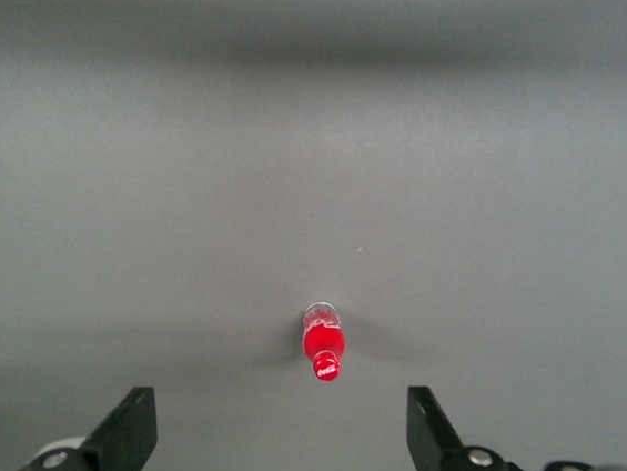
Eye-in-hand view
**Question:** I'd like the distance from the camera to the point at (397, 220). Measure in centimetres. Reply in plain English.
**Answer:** Close to 62cm.

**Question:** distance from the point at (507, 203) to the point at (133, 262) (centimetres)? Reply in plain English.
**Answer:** roughly 53cm

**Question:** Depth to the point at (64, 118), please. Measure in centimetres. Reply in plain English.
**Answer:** 60cm.

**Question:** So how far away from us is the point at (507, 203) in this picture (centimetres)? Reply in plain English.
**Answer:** Estimated at 62cm.

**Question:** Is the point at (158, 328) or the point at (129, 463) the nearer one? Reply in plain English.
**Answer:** The point at (129, 463) is closer to the camera.

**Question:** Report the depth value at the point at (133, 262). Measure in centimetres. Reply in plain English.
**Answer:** I'd say 62cm.

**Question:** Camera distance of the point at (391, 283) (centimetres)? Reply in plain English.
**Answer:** About 63cm.

